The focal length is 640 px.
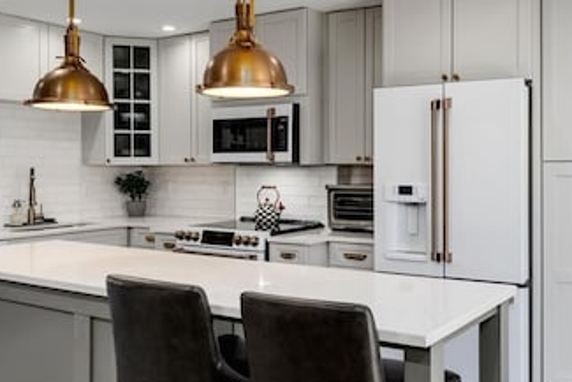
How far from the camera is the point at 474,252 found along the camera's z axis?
3.49 m

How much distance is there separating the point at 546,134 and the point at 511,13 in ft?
2.37

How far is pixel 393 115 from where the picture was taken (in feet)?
12.5

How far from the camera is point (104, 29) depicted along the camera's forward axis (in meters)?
5.49

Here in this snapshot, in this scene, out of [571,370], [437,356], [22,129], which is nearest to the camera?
[437,356]

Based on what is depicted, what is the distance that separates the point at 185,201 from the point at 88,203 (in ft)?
2.73

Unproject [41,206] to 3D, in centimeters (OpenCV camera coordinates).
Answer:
(-198, 13, 576)

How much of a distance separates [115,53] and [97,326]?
12.0 ft

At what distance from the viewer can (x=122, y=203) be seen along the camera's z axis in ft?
21.0

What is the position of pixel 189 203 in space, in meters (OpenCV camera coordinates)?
(-0.85, 0.11, 6.08)

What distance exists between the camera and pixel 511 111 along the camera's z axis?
10.9 ft

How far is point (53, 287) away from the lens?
267 cm

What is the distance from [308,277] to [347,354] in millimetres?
866

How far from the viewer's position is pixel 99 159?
5.87 m

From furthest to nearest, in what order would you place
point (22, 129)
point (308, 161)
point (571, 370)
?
1. point (22, 129)
2. point (308, 161)
3. point (571, 370)

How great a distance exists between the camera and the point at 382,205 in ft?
12.8

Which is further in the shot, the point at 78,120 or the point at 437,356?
the point at 78,120

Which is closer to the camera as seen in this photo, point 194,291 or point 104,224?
point 194,291

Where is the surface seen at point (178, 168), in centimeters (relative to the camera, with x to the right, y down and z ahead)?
(-96, -21, 617)

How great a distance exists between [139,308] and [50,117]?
407 cm

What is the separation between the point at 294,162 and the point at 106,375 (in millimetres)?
2430

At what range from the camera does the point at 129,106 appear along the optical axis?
5.80 meters
